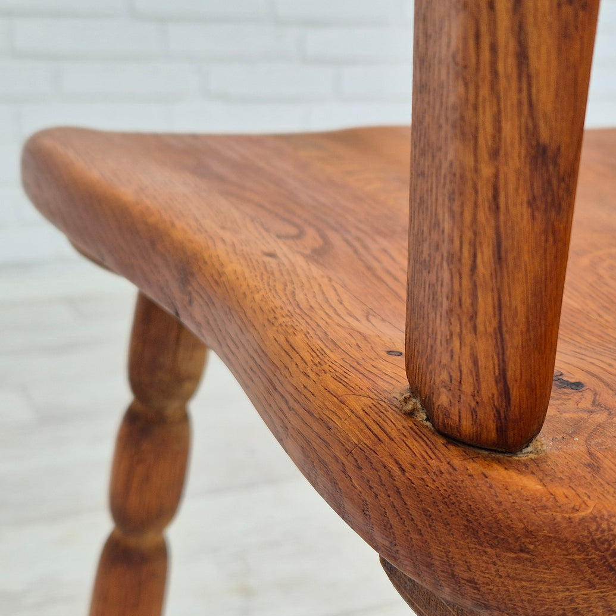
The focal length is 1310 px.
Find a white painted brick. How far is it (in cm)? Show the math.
Pixel: (96, 116)
Edges: (21, 116), (168, 116)
Size in the image = 168 - 21 = 147 px
True size ≈ 21.5 cm
Depth = focal length · true size / size in the image = 1310 · 21.5 / 147 = 191.6 cm
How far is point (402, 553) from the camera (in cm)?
63.7
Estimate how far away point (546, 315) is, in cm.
62.0
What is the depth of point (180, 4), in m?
1.926
